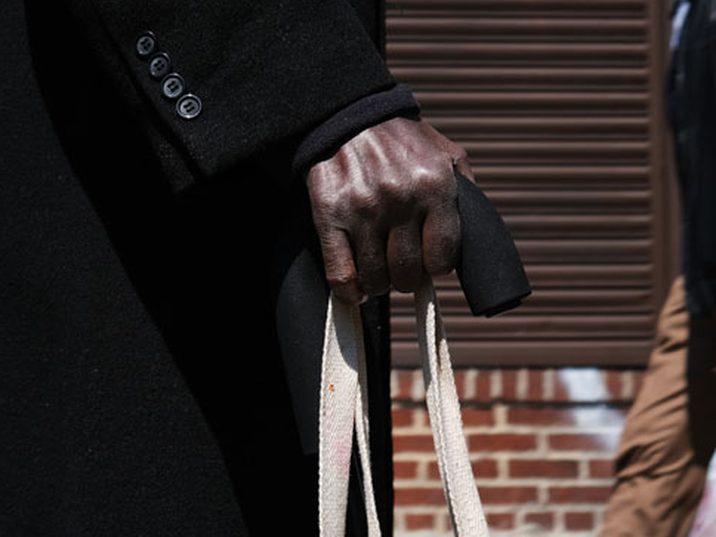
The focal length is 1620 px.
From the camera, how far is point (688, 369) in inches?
159

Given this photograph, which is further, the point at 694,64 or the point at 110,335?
the point at 694,64

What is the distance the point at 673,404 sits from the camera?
13.4 feet

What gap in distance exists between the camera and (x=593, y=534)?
5.30 m

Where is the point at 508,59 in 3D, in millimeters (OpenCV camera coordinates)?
(489, -679, 5305)

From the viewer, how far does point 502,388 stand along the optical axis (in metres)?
5.24

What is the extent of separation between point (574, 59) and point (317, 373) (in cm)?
404

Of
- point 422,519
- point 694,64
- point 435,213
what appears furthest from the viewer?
point 422,519

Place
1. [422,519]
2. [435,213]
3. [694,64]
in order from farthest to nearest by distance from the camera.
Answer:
[422,519] > [694,64] > [435,213]

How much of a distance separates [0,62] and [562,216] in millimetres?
3911

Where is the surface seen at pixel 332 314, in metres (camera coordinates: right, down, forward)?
(-0.02, 0.04, 1.41)

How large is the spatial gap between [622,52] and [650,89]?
0.50ft

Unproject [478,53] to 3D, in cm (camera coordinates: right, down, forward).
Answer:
(39, -70, 530)

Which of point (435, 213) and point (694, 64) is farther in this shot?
point (694, 64)

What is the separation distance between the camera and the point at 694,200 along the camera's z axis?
394cm

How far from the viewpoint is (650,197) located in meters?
5.32

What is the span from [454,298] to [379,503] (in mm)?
3863

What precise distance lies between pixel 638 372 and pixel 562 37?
112 centimetres

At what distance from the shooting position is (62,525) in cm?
153

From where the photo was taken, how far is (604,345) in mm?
5280

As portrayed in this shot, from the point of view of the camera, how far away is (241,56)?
4.42 feet

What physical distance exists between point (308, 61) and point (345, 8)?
70mm

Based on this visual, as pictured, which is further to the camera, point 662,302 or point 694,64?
point 662,302
